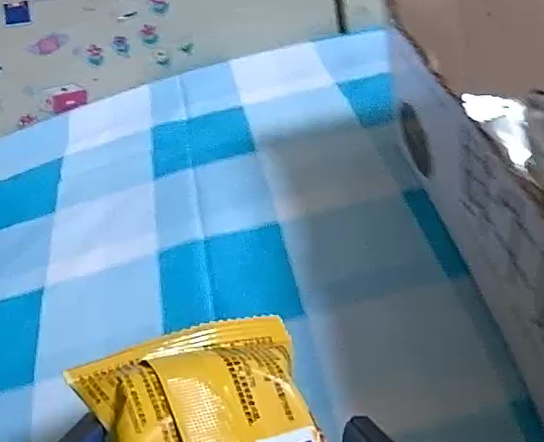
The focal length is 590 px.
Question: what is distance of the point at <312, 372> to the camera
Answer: 7.7 in

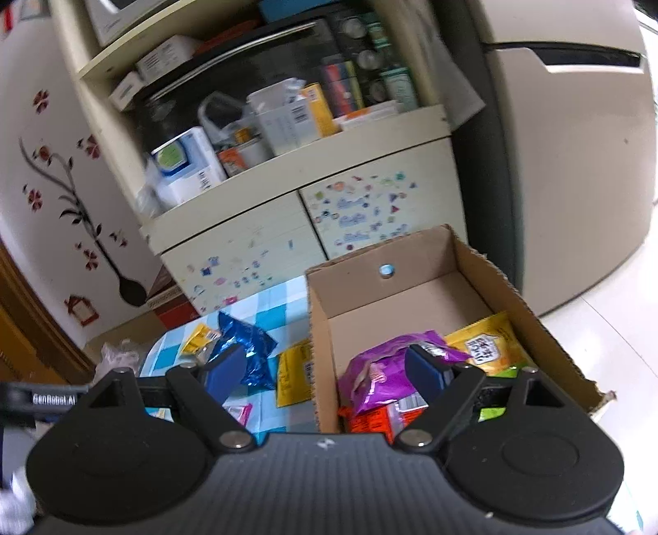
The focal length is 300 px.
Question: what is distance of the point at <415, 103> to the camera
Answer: 17.0 in

